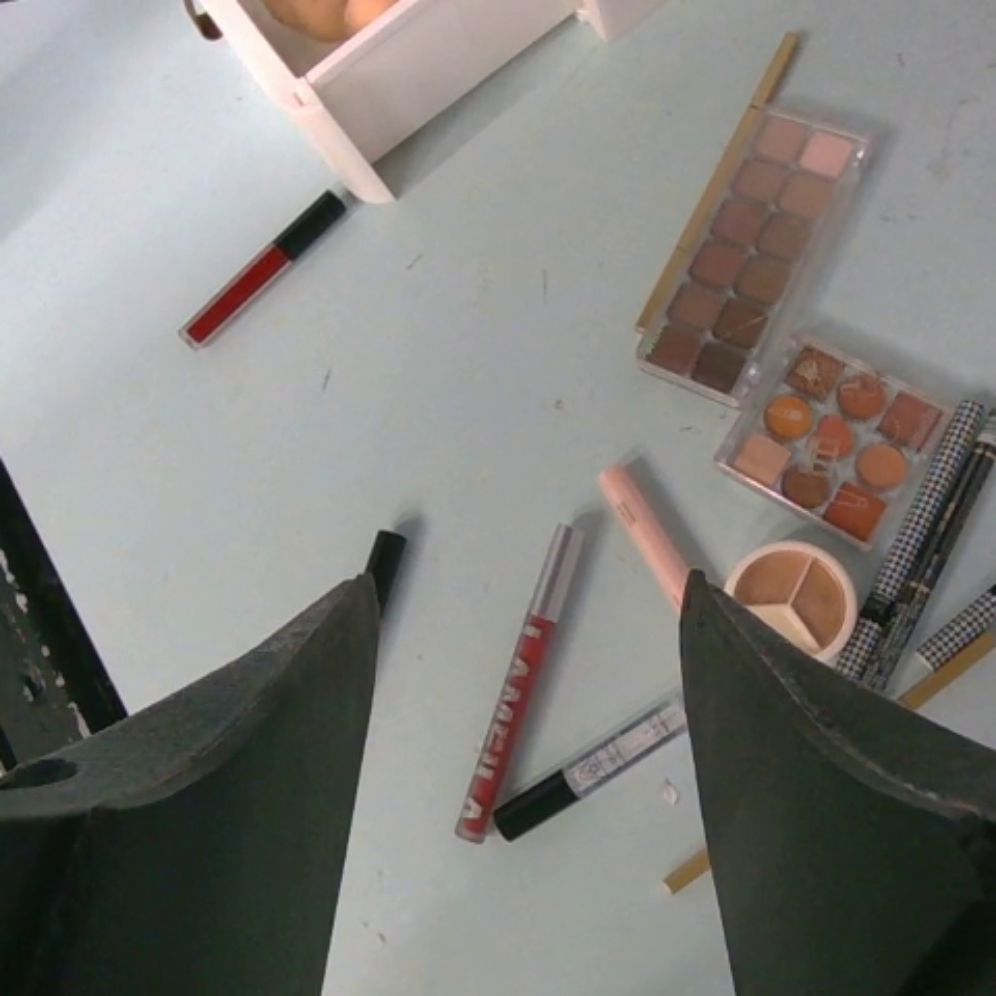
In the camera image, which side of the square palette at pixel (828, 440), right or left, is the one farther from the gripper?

right

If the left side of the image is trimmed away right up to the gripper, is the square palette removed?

no

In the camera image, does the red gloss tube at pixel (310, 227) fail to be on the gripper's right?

yes

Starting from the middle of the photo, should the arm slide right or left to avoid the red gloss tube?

right

